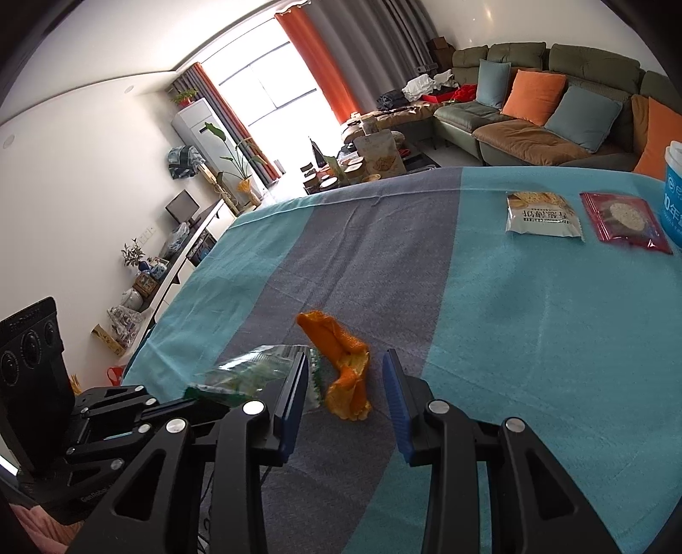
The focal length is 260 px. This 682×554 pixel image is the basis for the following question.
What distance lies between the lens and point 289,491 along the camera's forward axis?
0.106 meters

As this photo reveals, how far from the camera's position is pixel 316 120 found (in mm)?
2881

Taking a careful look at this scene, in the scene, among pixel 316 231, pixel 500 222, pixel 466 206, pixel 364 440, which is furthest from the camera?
pixel 316 231

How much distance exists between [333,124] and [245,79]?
4.552 feet

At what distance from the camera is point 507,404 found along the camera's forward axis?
0.291 feet

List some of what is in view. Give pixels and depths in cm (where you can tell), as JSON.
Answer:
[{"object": "orange peel", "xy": [343, 362]}, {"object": "white cracker packet", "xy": [541, 213], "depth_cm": 12.1}, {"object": "red snack packet", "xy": [624, 221]}]

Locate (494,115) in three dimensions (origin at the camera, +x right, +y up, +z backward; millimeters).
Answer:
(896, 1067, -1089)

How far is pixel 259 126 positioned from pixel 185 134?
1043 mm

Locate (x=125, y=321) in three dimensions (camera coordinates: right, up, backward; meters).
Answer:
(-1.455, -0.174, -1.290)

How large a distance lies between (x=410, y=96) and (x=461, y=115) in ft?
3.415

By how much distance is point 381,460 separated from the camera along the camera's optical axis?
101 mm

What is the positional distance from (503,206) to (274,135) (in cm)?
370.5

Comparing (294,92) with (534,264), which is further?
(294,92)

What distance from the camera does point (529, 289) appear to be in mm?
117

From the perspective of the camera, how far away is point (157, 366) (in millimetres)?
233

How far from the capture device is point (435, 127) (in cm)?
164.3

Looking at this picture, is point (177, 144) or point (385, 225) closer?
point (385, 225)

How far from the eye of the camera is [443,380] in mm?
111
